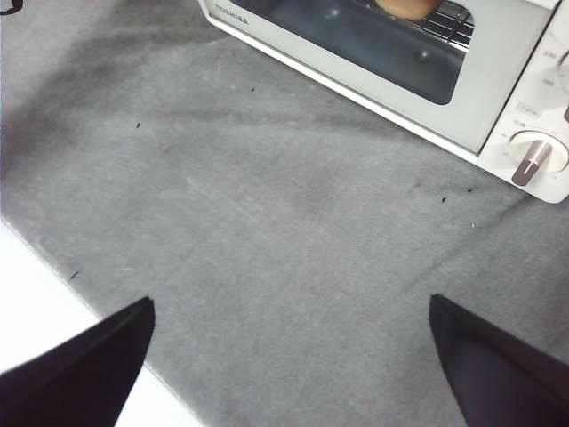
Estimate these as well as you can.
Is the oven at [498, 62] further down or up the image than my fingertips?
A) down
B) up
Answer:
B)
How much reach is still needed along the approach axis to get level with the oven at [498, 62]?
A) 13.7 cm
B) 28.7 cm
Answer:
A)
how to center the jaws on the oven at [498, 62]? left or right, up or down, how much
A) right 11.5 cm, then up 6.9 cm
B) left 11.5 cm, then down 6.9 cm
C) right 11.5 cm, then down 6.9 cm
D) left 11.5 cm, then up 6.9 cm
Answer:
A)
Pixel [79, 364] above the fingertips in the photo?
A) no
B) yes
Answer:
A)
